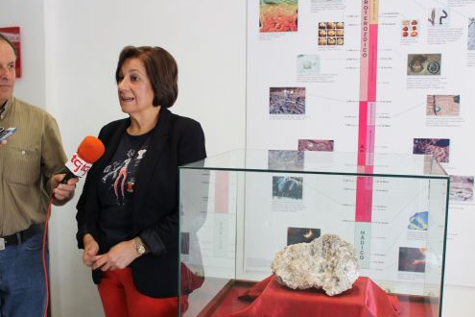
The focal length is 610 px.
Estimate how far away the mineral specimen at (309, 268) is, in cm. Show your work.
Edges: (271, 264), (359, 264)
True size ≈ 23.4 cm
Size in pixels = 359 − 271 = 88 px
Depth = focal length × true size ÷ size in pixels = 610 × 23.4 ÷ 88 = 162.2 cm
